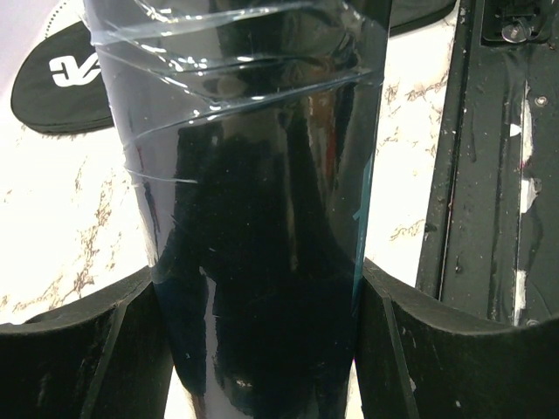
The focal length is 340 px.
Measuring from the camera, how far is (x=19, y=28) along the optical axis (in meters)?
0.61

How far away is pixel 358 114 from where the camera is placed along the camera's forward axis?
0.08 meters

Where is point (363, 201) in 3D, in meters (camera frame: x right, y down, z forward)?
(0.021, -0.003, 0.088)

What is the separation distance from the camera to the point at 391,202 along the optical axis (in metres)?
0.37

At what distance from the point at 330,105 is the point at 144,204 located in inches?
1.96

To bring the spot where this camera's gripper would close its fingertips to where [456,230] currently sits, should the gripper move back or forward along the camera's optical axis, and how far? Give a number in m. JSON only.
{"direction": "forward", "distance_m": 0.195}

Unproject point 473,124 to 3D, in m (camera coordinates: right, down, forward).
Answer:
(0.215, -0.100, 0.380)

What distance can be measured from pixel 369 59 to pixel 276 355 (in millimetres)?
78

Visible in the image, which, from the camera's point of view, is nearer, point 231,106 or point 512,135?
point 231,106

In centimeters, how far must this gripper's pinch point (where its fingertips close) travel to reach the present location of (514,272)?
28.2

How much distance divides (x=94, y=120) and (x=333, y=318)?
1.729 ft

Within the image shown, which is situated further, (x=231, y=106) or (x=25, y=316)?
(x=25, y=316)

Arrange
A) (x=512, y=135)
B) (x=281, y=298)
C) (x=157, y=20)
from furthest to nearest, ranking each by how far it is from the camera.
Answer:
(x=512, y=135) → (x=281, y=298) → (x=157, y=20)

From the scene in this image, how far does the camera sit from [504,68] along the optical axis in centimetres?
39.4

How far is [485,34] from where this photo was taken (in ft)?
1.35

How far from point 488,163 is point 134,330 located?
0.39 m

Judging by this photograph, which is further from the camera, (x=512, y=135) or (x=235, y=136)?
(x=512, y=135)

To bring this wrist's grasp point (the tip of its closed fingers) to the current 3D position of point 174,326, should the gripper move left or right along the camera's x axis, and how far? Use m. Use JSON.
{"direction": "left", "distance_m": 0.021}

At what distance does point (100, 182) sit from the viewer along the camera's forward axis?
1.562 ft

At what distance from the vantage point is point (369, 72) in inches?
2.94

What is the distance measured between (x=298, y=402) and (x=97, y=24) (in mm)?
110

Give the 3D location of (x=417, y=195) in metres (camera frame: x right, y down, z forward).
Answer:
(0.145, -0.020, 0.365)

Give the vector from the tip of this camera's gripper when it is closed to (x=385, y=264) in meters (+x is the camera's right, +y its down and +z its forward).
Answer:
(0.112, 0.032, 0.197)

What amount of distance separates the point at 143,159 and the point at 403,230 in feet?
1.05

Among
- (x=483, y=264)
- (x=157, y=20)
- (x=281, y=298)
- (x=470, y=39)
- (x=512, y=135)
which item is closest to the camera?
(x=157, y=20)

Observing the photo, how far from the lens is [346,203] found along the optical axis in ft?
0.28

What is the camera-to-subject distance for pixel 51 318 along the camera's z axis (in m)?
0.07
